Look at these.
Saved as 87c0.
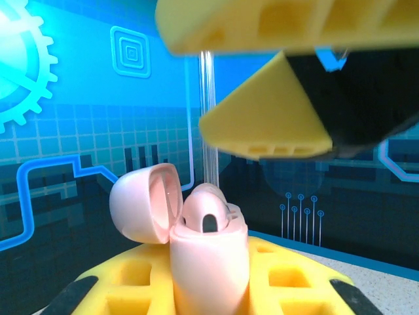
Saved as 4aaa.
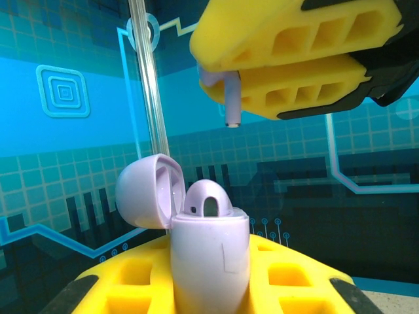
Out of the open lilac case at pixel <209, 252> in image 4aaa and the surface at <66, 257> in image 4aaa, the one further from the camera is the surface at <66, 257> in image 4aaa.
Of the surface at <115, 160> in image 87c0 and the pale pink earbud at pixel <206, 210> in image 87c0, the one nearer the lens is the pale pink earbud at pixel <206, 210> in image 87c0.
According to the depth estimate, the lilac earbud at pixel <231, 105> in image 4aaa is 9cm from the camera.
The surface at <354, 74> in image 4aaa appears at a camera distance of 10cm.
